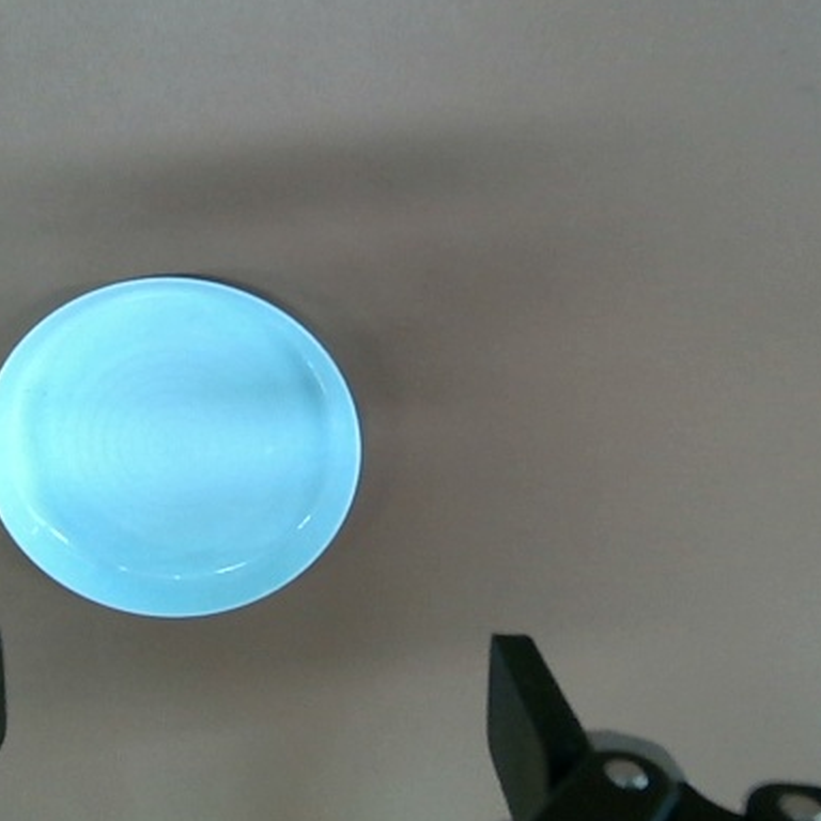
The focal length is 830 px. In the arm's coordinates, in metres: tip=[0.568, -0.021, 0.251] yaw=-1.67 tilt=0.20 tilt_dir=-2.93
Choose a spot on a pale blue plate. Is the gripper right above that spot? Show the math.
Pale blue plate: at (172, 430)
Going straight down, the gripper lands at: (248, 322)
Error right in the picture: about -0.041 m
Error up in the picture: about -0.056 m
Picture right, in the arm's axes = (cos(yaw), sin(yaw)) = (cos(-1.67), sin(-1.67)) = (-0.099, -0.995)
Picture up, in the arm's axes = (-sin(yaw), cos(yaw)) = (0.995, -0.099)
Move = error right * picture right + error up * picture up = -0.041 * (-0.099, -0.995) + (-0.056) * (0.995, -0.099) = (-0.052, 0.046) m
New position = tip + move = (0.568, -0.021) + (-0.052, 0.046) = (0.516, 0.025) m
Distance to move = sqrt((-0.052)^2 + 0.046^2) = 0.069 m
Lined up (within 0.02 m)? 0.069 >= 0.02, so no
